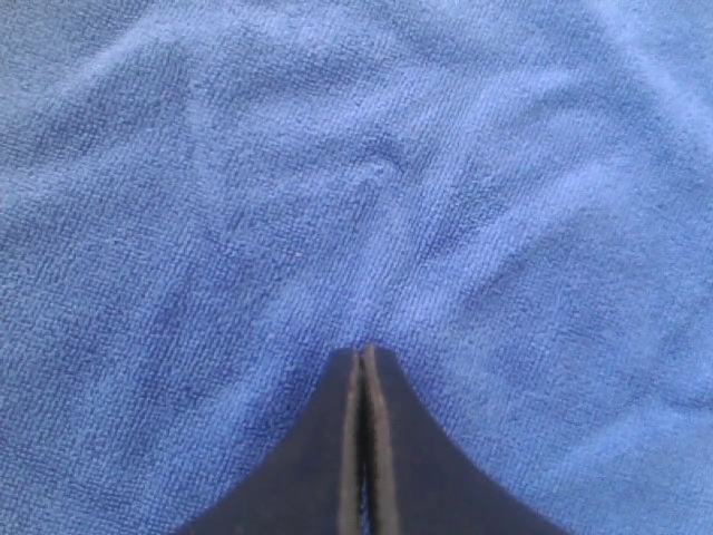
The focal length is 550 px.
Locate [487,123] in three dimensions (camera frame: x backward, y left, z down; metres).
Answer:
(-0.132, -0.032, -0.029)

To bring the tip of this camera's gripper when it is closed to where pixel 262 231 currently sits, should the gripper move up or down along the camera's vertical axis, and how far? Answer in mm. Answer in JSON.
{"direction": "up", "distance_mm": 34}

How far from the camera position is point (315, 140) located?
0.128 m

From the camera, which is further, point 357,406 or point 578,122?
point 578,122

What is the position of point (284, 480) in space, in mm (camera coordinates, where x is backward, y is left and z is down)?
(-70, 9, 30)

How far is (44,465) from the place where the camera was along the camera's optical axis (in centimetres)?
11.7

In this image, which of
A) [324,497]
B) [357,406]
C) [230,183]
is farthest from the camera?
[230,183]

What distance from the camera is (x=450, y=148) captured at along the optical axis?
13.0 centimetres

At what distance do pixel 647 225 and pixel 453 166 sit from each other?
4.9 cm

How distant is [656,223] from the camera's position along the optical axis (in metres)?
0.133

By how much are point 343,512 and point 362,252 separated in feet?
0.227

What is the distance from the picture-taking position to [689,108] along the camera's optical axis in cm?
13.5

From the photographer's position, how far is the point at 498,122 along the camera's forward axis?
0.132 m

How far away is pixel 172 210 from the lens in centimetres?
12.4

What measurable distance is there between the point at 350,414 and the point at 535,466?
2.35 inches

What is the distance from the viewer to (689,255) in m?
0.132

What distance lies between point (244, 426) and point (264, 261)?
0.117ft

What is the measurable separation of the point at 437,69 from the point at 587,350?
2.97 inches

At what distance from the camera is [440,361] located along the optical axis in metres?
0.123

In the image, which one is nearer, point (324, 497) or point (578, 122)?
point (324, 497)

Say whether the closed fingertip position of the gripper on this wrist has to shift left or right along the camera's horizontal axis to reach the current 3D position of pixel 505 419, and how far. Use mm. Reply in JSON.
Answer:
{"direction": "right", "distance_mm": 32}

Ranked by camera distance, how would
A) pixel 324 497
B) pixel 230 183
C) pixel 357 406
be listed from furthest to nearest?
pixel 230 183
pixel 357 406
pixel 324 497

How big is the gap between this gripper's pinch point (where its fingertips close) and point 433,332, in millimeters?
20

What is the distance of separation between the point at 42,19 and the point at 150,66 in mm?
27

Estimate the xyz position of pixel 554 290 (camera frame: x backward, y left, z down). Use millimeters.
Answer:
(-129, -47, 11)

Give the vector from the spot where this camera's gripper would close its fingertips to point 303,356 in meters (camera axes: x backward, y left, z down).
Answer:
(-0.002, 0.013, -0.007)
